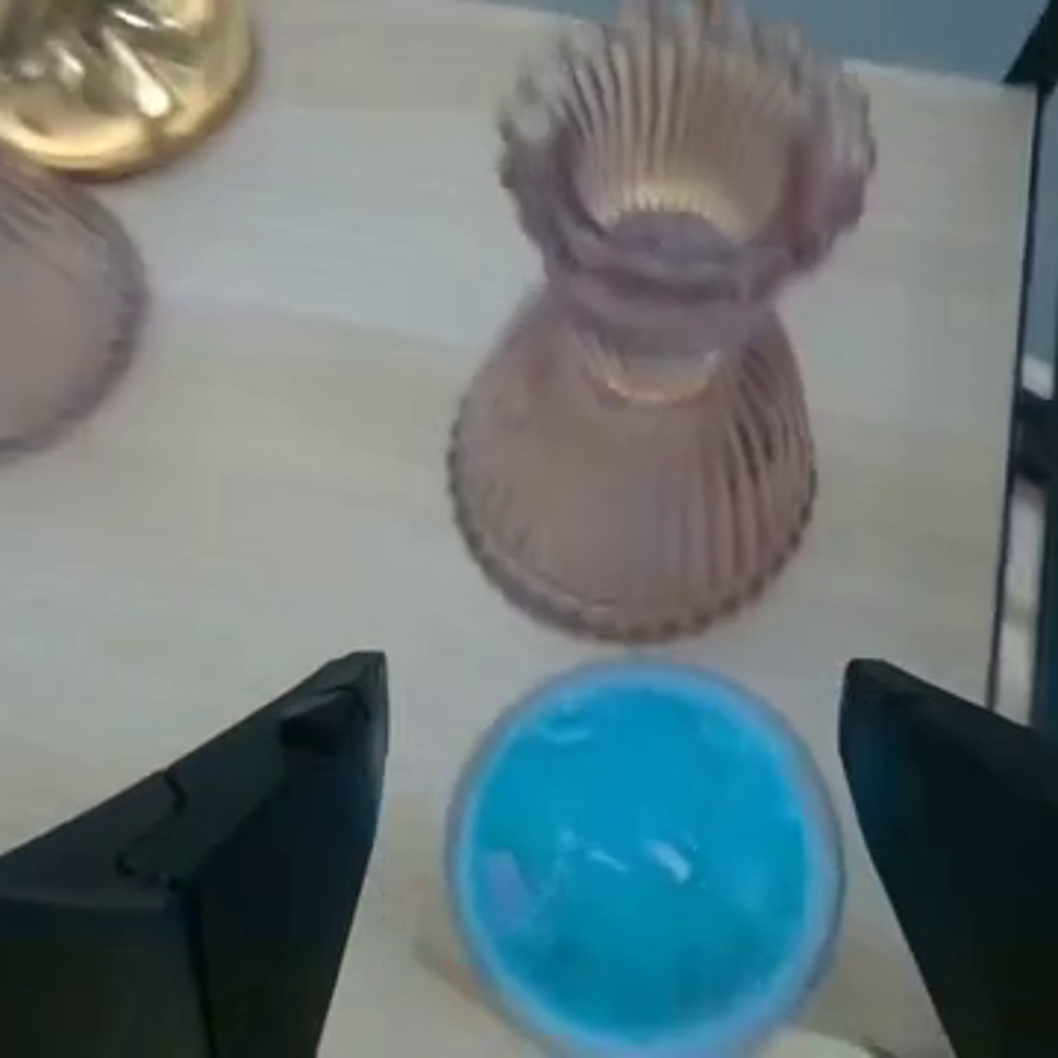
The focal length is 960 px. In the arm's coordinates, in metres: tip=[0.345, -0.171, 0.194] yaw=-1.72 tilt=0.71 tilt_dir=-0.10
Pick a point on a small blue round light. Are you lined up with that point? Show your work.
Small blue round light: pixel (648, 880)
Spot straight below the gripper: (613, 723)
Gap right in the image ≈ 0.004 m
Gap up in the image ≈ -0.020 m
Image right, in the arm's axes = (cos(yaw), sin(yaw)) = (cos(-1.72), sin(-1.72)) = (-0.149, -0.989)
Image up, in the arm's axes = (-sin(yaw), cos(yaw)) = (0.989, -0.149)
Move = gap right × image right + gap up × image up = 0.004 × (-0.149, -0.989) + (-0.020) × (0.989, -0.149) = (-0.020, -0.001) m
Goal = tip + move = (0.345, -0.171) + (-0.020, -0.001) = (0.325, -0.172) m
Distance to move = √((-0.020)² + (-0.001)²) = 0.02002 m
Lined up (within 0.02 m)? 0.02002 ≥ 0.02, so no
